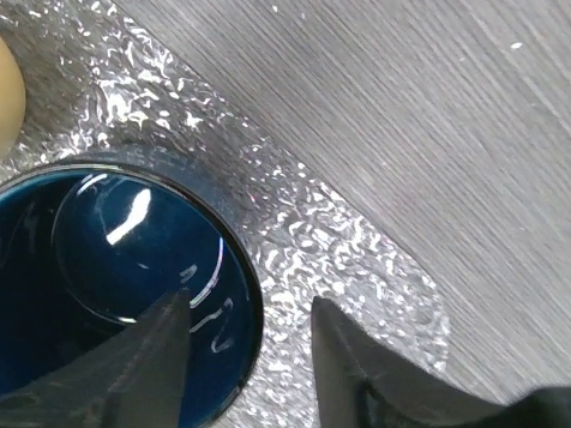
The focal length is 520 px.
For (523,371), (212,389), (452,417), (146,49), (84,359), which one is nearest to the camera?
(452,417)

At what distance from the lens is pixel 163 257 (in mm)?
214

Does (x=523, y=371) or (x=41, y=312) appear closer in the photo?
(x=41, y=312)

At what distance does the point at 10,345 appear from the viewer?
0.513 ft

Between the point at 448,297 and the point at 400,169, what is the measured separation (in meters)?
0.068

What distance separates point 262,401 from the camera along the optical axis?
0.250 m

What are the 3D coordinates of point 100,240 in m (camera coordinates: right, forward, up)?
(-0.076, 0.209, -0.011)

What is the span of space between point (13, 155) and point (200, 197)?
0.113m

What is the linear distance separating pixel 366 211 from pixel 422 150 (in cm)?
3.6

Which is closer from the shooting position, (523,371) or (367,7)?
(367,7)

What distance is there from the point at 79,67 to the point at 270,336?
14.3 cm

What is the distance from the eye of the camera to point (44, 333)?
177 mm

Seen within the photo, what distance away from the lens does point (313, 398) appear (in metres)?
0.252

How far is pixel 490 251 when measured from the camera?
0.814 feet

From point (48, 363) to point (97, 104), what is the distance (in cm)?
10.3

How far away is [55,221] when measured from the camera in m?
0.199

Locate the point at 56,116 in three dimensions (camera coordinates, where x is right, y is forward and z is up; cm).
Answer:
(-9.3, 20.8, 3.9)

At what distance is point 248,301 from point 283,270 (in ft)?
0.273

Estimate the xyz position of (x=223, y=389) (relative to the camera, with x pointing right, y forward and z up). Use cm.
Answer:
(-1.9, 15.2, -5.3)

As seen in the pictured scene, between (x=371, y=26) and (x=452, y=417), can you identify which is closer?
(x=452, y=417)

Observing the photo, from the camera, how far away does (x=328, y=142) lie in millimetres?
226

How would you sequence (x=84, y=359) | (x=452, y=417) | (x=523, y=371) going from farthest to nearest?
(x=523, y=371), (x=84, y=359), (x=452, y=417)

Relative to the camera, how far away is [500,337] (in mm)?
260
